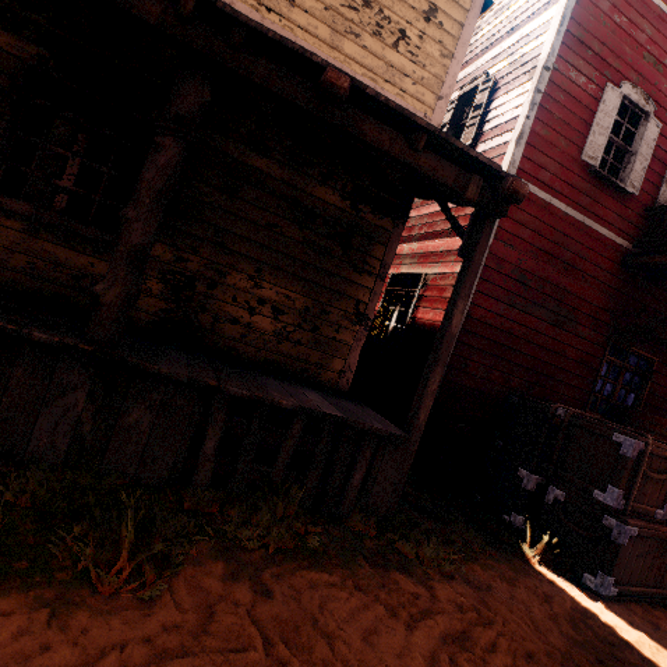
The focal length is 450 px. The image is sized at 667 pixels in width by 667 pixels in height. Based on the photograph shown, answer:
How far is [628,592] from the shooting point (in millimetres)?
4963

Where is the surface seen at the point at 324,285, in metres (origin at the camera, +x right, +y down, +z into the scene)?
(-0.12, -0.66, 6.09)

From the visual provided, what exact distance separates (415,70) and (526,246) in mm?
3240

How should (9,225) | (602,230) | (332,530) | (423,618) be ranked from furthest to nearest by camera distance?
(602,230) > (9,225) > (332,530) > (423,618)

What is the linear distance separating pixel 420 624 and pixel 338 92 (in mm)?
3994

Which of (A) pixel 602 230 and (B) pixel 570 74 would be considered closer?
(B) pixel 570 74

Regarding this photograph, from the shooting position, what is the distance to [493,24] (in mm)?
8966

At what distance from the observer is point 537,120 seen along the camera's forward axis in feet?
23.3

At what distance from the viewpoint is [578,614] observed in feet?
13.9

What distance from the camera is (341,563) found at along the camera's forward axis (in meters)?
3.64

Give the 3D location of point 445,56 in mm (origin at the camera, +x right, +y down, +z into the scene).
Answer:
(1604, -3949, 6300)

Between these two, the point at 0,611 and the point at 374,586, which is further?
the point at 374,586

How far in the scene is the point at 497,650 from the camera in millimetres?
3154

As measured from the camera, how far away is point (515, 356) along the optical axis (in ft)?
24.6

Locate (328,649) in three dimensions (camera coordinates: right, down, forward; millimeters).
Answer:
(-26, 1816, 2585)

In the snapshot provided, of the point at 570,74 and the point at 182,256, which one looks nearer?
the point at 182,256

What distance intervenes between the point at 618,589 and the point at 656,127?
7657mm

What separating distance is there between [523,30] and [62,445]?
940cm

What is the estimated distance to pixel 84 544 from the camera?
2758mm

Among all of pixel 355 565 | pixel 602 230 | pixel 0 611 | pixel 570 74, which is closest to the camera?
pixel 0 611

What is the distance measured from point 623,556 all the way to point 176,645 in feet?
15.7

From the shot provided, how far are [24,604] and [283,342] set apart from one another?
4084 millimetres

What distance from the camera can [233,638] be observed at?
2.45 meters
